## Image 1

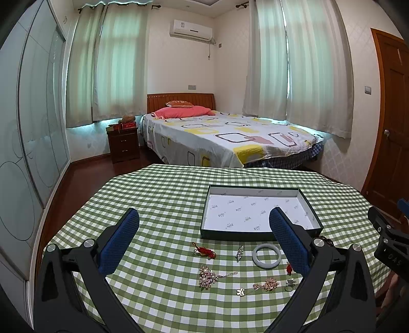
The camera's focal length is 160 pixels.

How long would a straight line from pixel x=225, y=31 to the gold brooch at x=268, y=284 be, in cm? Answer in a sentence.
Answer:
The direct distance between pixel x=225, y=31 and the gold brooch at x=268, y=284 works out to 346.7 centimeters.
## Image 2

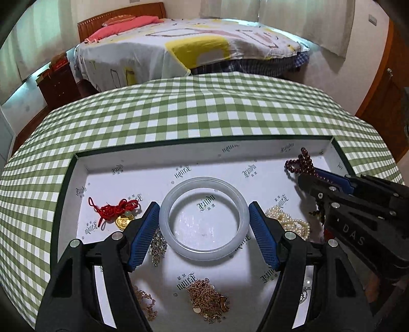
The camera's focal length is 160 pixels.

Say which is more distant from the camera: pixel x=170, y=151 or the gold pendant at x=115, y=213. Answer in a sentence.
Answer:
Of pixel x=170, y=151 and the gold pendant at x=115, y=213, the one farther from the camera is pixel x=170, y=151.
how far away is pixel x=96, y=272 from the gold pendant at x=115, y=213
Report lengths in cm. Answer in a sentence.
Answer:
Taking depth into account, the gold pendant at x=115, y=213 and pixel x=96, y=272 are 6.7 centimeters apart.
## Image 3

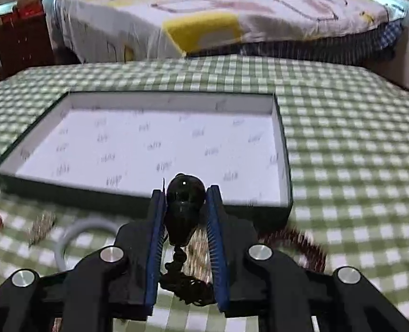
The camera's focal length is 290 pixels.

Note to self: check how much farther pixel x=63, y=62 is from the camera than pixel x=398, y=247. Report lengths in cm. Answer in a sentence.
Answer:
The distance from the camera to pixel x=63, y=62 exceeds that to pixel x=398, y=247 by 184.4 centimeters.
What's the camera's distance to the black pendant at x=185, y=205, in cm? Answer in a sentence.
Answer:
As far as I can tell, the black pendant at x=185, y=205 is 11.8 centimeters from the camera.
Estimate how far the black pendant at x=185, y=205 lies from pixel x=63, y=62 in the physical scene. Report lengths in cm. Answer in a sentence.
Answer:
Pixel x=63, y=62 and the black pendant at x=185, y=205 are 241.4 centimeters apart.
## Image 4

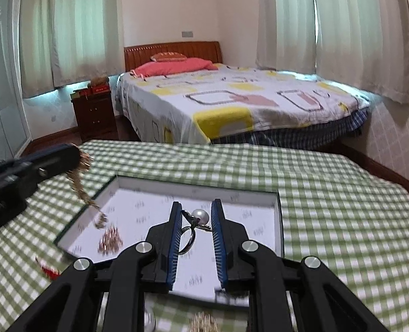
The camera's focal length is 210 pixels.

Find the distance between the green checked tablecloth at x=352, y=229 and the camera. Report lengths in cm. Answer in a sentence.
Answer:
Measured from the camera, the green checked tablecloth at x=352, y=229 is 28.6 centimeters away.
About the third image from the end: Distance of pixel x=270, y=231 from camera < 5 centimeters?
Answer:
No.
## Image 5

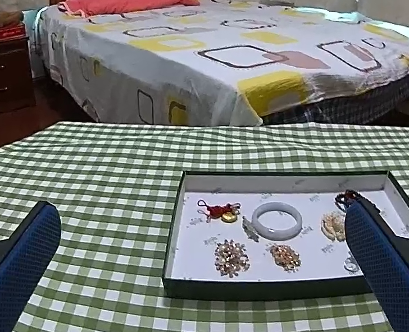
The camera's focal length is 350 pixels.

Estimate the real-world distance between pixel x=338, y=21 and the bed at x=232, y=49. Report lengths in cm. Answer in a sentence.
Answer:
Taking depth into account, pixel x=338, y=21 and the bed at x=232, y=49 are 111.3 centimeters apart.
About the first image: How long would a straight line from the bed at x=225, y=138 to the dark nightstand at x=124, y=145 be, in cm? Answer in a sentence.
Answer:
The real-world distance between the bed at x=225, y=138 and the dark nightstand at x=124, y=145 is approximately 167.2 centimeters.
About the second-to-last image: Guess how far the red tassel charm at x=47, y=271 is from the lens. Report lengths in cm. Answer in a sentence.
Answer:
Seen from the camera, the red tassel charm at x=47, y=271 lies at a depth of 21.1 centimeters.
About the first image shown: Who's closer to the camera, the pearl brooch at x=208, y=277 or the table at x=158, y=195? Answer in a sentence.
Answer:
The pearl brooch at x=208, y=277 and the table at x=158, y=195 differ in depth, and the closer of them is the pearl brooch.
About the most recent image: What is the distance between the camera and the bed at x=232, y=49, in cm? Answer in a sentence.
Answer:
The bed at x=232, y=49 is at a depth of 103.8 centimeters.
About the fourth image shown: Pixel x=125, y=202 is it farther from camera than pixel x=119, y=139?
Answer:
No.
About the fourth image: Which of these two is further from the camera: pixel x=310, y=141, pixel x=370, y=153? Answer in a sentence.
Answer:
As for pixel x=310, y=141 and pixel x=370, y=153, the farther away is pixel x=370, y=153.
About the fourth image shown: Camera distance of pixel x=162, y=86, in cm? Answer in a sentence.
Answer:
Pixel x=162, y=86 lies at roughly 122.6 centimeters from the camera.
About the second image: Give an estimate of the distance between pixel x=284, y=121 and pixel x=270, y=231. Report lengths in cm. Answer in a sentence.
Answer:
Pixel x=284, y=121 and pixel x=270, y=231 sit about 19.8 centimeters from each other.
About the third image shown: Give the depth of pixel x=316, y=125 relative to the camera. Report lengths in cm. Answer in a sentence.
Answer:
The range from the camera to pixel x=316, y=125 is 39.1 centimeters.
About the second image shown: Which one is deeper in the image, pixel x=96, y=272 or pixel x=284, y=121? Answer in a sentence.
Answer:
When pixel x=284, y=121 and pixel x=96, y=272 are compared by camera distance, the farther is pixel x=284, y=121.
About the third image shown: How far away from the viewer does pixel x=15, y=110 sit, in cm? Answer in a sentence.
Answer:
Along the camera's viewing axis, pixel x=15, y=110 is 45.9 centimeters out.
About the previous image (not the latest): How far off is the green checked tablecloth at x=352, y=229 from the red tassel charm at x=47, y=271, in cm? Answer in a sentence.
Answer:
The straight-line distance between the red tassel charm at x=47, y=271 and the green checked tablecloth at x=352, y=229 is 50.8 centimeters.
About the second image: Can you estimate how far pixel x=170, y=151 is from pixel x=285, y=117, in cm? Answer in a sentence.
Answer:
The estimated distance from pixel x=170, y=151 to pixel x=285, y=117 is 19.2 centimeters.
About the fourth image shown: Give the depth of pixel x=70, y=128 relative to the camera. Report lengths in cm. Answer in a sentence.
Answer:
Pixel x=70, y=128 has a depth from the camera of 218.0 centimeters.
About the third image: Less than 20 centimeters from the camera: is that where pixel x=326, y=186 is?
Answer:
No.
